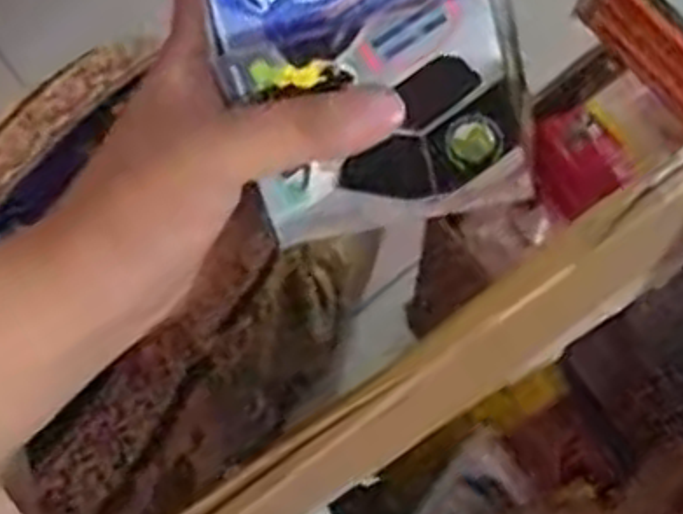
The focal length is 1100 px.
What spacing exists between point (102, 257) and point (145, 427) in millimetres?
107

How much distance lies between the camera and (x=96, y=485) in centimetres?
39.4

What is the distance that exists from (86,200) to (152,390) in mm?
112

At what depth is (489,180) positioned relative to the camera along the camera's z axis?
1.070 feet

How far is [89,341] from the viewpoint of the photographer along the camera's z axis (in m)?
0.34

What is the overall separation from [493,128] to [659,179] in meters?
0.07

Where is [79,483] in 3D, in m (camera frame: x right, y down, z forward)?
(-0.092, 0.079, 0.389)

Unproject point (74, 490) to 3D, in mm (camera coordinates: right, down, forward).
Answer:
(-93, 81, 387)

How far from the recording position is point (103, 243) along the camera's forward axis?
32.7cm

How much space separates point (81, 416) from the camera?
15.45 inches

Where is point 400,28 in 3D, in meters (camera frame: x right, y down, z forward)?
(0.017, -0.065, 0.312)

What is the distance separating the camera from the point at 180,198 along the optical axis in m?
0.32

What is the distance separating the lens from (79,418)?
1.286ft

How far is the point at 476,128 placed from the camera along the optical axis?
319 millimetres

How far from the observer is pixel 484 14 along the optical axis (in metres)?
0.30
